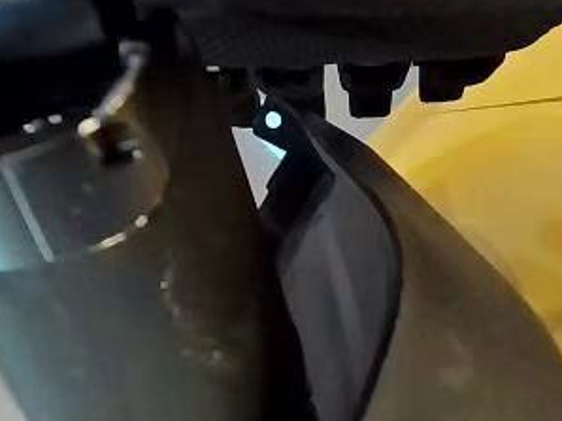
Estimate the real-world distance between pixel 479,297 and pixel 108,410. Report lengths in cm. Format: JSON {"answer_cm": 5.2}
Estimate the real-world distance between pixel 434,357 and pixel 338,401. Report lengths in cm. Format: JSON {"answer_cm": 1.9}
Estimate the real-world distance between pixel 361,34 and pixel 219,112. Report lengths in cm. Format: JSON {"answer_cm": 1.8}
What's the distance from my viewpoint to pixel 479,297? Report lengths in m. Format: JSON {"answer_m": 0.079}
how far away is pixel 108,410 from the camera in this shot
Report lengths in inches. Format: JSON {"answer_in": 2.7}
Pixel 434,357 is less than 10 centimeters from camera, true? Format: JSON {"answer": true}
